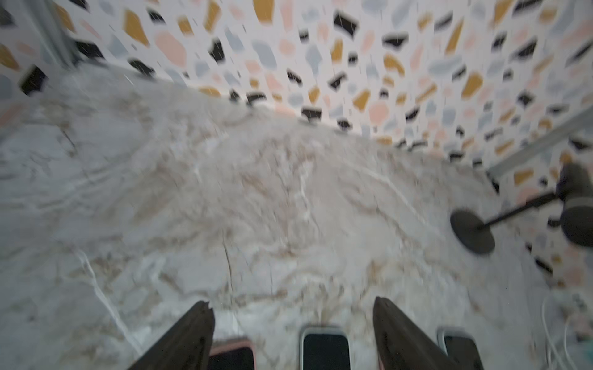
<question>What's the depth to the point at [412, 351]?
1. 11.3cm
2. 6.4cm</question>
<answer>2. 6.4cm</answer>
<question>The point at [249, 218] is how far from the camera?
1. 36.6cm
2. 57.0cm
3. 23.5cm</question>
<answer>1. 36.6cm</answer>
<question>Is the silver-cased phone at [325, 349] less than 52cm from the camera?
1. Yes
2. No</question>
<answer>1. Yes</answer>
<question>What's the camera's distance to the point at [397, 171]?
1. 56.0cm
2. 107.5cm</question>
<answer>1. 56.0cm</answer>
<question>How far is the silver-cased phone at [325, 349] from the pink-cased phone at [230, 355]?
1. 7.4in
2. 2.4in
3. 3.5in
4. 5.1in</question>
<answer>4. 5.1in</answer>
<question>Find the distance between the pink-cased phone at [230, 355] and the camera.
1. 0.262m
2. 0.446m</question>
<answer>1. 0.262m</answer>
